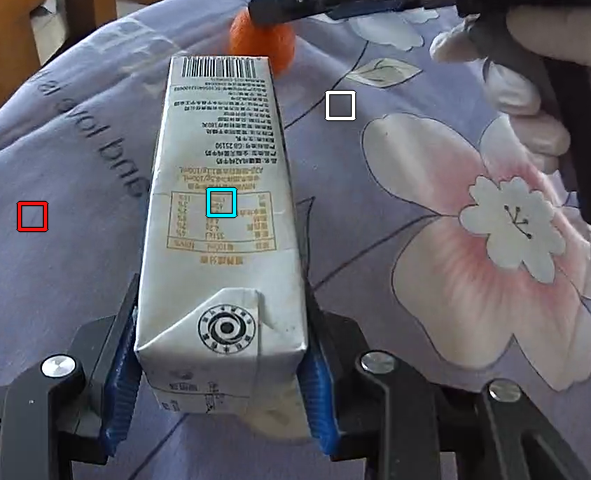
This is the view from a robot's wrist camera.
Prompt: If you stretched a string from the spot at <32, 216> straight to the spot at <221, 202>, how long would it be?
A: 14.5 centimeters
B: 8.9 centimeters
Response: B

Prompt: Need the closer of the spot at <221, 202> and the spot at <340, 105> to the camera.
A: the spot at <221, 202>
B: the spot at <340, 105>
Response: A

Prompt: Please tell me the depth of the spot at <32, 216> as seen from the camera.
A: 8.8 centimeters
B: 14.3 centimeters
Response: B

